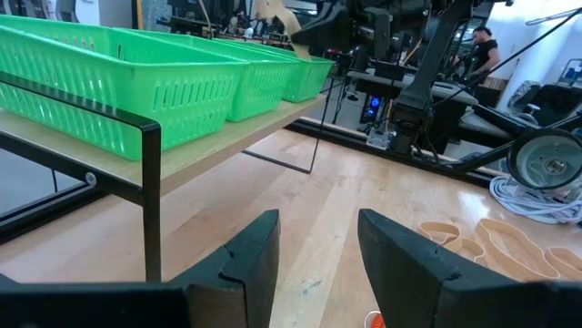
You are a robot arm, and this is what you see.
the basket located at (130, 71) gripper-relative location: 0.086 meters to the left, 0.051 meters up, 0.045 meters forward
